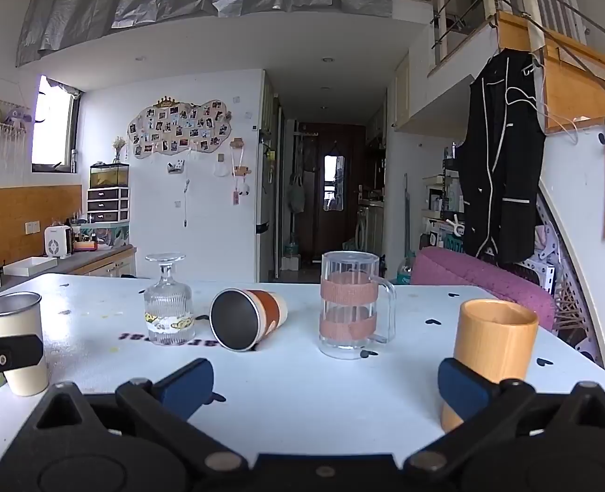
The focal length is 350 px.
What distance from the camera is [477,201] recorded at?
101.6 cm

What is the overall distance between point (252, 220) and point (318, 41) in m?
1.40

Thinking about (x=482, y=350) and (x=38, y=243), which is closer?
(x=482, y=350)

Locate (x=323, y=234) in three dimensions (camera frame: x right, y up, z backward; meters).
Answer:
(0.279, 0.150, -4.651)

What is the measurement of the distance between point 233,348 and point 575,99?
3.232ft

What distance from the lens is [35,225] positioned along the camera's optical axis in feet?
6.77

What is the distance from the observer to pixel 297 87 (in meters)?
2.99

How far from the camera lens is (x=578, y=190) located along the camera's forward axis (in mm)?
585

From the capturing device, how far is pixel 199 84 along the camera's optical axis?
253.1cm

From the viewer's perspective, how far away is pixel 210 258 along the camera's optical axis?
2.72 metres

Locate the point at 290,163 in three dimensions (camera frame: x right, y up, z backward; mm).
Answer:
(-162, 1056, -4368)

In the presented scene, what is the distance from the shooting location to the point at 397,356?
0.43 metres

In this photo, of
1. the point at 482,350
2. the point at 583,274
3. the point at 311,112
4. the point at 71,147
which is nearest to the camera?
the point at 482,350

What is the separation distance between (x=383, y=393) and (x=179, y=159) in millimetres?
2662

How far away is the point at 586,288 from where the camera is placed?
554mm

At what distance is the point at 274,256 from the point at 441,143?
2051mm

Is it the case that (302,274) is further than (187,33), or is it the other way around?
(302,274)
